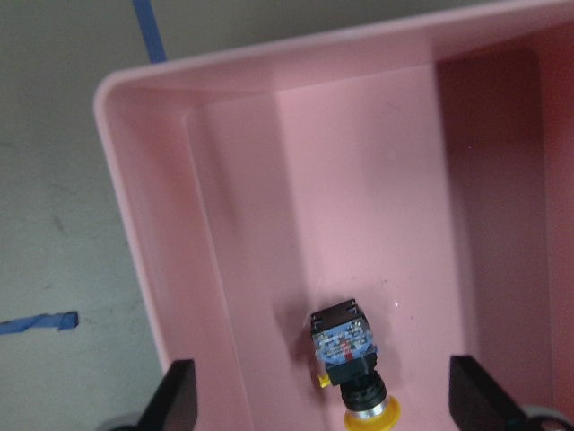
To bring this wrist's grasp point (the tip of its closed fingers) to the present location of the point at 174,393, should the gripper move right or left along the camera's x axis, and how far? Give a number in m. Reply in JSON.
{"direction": "left", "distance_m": 0.045}

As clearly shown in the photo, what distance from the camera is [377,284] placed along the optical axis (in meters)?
0.280

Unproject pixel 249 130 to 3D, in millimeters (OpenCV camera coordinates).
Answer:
(-24, -53, 258)

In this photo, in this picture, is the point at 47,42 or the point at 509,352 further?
the point at 509,352

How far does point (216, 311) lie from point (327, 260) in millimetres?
80

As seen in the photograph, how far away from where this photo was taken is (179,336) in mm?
205

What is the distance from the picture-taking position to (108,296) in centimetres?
28.3

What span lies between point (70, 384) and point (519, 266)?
323 mm

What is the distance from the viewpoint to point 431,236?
27.3cm

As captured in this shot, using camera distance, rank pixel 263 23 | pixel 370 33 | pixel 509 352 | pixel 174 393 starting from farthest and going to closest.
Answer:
pixel 509 352 > pixel 263 23 > pixel 370 33 > pixel 174 393

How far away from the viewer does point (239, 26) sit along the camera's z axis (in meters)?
0.247

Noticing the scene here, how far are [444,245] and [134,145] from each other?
0.199 metres

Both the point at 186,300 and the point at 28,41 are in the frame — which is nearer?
the point at 186,300

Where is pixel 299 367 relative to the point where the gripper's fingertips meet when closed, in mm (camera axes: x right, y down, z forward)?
(-5, 47, 131)

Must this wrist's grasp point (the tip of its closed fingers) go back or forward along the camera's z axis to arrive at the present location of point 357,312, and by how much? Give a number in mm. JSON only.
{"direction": "forward", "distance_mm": 103}

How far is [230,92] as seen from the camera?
25.0 cm

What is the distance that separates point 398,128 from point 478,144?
52 mm

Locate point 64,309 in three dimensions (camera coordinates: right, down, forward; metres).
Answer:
(-0.154, 0.063, 0.285)

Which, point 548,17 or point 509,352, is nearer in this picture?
point 548,17

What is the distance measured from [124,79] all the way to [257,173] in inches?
4.23

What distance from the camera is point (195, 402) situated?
0.482 feet

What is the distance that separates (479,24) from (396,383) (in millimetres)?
232

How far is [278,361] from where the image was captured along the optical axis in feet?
0.951

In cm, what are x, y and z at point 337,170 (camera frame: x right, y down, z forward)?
(3.1, -3.0, 26.4)

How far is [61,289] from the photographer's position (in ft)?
0.925

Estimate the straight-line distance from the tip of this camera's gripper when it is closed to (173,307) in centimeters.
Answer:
8.0

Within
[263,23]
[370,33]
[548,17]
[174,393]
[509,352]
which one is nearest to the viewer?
[174,393]
